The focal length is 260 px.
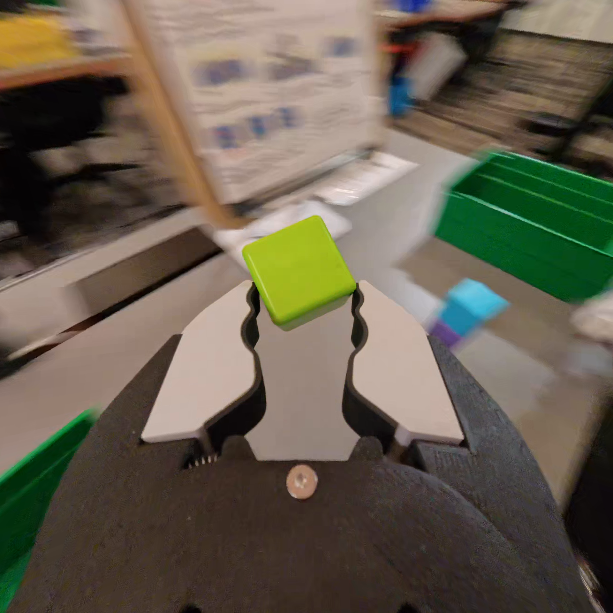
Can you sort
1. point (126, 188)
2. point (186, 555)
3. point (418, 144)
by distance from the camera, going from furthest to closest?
1. point (126, 188)
2. point (418, 144)
3. point (186, 555)

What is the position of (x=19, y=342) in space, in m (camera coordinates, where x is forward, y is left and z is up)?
(0.382, 0.426, -0.054)

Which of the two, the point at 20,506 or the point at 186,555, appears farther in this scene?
the point at 20,506

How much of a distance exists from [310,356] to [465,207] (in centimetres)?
36.9

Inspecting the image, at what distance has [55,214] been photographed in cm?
167.1

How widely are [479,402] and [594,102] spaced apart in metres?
2.005

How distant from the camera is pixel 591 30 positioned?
3.959 meters

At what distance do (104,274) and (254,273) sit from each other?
48.7 cm

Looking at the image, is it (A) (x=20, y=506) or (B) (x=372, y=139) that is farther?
(B) (x=372, y=139)

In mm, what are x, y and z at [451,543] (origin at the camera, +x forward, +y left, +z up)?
(42, -24, -39)

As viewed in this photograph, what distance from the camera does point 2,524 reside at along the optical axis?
21.4 centimetres

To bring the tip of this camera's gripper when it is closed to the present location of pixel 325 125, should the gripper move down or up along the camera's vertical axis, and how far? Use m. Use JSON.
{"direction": "up", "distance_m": 0.242}

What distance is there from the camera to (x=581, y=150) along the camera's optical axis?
221.3 cm

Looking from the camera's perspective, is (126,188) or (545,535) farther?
(126,188)

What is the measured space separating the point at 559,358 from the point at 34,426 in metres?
0.705

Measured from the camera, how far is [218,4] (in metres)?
0.256

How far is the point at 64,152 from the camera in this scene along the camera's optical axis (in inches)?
85.48

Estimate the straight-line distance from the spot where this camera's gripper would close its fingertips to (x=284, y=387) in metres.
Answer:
0.236

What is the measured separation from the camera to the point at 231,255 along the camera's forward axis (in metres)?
0.493

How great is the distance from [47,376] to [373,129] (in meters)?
0.602

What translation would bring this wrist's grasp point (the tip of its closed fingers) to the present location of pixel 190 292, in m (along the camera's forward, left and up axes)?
(0.296, 0.197, 0.015)

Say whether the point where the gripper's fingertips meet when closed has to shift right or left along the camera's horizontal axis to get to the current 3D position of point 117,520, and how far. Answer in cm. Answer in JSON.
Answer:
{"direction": "left", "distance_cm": 3.2}

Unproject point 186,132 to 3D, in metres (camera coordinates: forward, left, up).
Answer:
(0.273, 0.128, 0.185)

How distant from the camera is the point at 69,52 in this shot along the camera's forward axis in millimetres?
1073

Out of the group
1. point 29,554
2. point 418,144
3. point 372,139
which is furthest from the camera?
point 418,144

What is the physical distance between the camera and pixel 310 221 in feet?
0.406

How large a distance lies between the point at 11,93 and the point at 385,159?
158.4cm
